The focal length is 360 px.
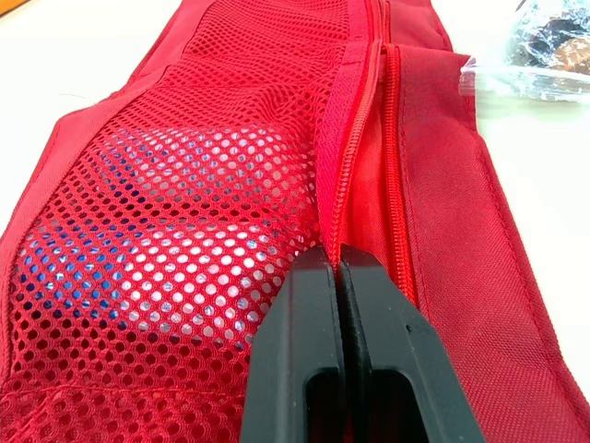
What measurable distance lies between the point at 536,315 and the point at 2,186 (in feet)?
0.674

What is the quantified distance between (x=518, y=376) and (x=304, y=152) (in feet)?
0.285

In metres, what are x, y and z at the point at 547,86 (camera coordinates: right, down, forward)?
(0.106, -0.058, 0.151)

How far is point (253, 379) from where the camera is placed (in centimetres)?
5.7

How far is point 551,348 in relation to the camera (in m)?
0.088

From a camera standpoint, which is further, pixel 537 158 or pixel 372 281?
pixel 537 158

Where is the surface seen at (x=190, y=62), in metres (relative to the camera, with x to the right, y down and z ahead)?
(-0.052, -0.078, 0.174)

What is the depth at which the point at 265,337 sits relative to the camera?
63mm

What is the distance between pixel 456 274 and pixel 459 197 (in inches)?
1.15

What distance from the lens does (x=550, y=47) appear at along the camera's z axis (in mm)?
170

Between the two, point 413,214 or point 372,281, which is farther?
point 413,214

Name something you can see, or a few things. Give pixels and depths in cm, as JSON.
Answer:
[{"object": "zipper", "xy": [355, 139], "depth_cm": 11.3}]

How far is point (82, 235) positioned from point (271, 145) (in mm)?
66

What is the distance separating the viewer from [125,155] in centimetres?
12.4

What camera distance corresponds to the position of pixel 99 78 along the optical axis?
22.5 cm

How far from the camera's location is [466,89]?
154 mm

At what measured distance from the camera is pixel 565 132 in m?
0.137

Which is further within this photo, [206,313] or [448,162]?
[448,162]
